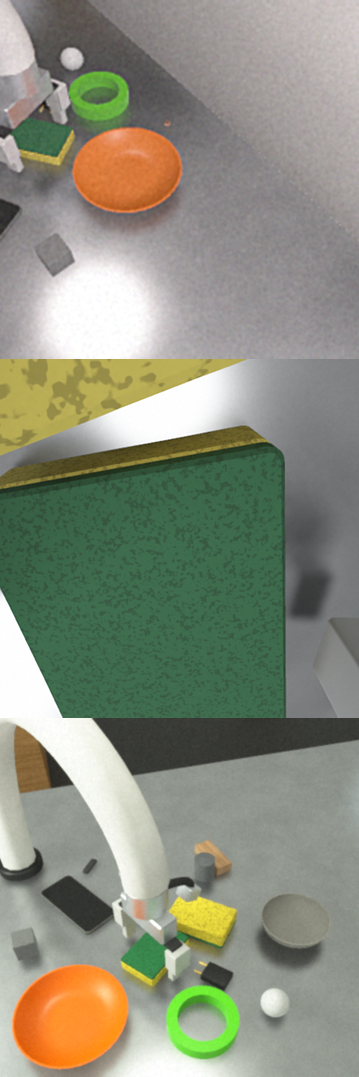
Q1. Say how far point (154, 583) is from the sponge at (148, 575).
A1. 0.3 cm

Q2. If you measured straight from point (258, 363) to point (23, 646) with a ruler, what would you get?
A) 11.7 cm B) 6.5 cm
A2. A) 11.7 cm

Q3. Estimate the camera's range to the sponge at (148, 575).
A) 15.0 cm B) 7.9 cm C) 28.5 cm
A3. B) 7.9 cm

